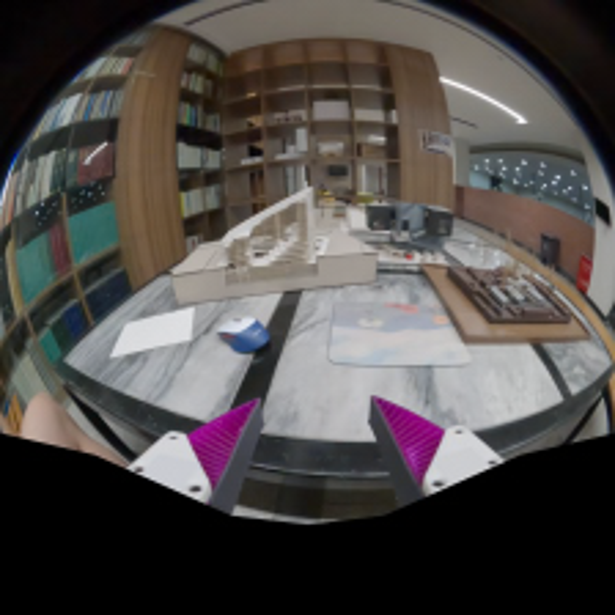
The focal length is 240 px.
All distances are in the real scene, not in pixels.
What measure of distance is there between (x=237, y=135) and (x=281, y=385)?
3.35 metres

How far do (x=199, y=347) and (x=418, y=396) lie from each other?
388mm

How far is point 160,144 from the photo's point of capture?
1336 mm

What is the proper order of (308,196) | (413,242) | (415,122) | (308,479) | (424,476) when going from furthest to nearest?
(415,122) → (413,242) → (308,196) → (308,479) → (424,476)

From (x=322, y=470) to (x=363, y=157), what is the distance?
3.16 m

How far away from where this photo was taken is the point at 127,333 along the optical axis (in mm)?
459

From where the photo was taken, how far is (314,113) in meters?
2.23

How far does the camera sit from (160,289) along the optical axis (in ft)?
2.27

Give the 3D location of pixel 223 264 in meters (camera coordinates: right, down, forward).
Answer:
(-0.208, -0.104, 0.564)

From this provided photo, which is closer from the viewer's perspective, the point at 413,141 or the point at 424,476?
the point at 424,476

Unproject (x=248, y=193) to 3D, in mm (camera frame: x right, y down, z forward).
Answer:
(-933, -1779, 3400)

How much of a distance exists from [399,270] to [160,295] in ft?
2.51

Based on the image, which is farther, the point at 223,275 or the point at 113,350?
the point at 223,275

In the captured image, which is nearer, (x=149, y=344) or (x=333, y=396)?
(x=333, y=396)

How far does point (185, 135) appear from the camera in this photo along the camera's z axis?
1.87m

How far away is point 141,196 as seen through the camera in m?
1.33

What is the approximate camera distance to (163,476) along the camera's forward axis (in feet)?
0.20

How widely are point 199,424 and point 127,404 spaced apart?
0.15 meters

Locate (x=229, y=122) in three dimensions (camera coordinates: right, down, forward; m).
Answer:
(-1.058, -2.484, 2.365)

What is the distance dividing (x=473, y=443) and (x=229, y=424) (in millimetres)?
126

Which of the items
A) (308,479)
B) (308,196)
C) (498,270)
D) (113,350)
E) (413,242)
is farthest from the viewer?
(413,242)

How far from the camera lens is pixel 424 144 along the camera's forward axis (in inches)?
81.83

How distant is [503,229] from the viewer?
412.4 centimetres
